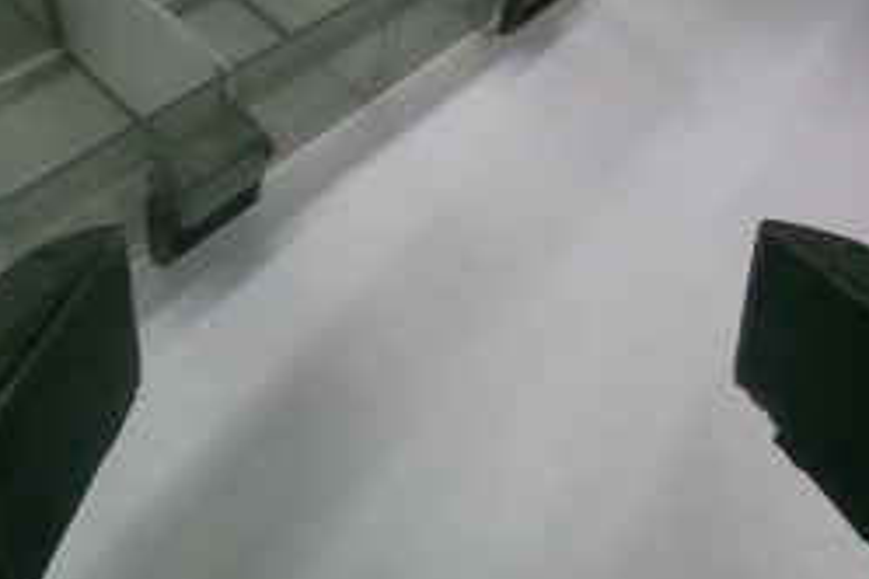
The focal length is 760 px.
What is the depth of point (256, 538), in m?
0.13
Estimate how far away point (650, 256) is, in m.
0.18
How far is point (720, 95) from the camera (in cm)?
22.4
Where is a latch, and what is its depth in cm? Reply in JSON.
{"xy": [207, 172], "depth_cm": 14.1}
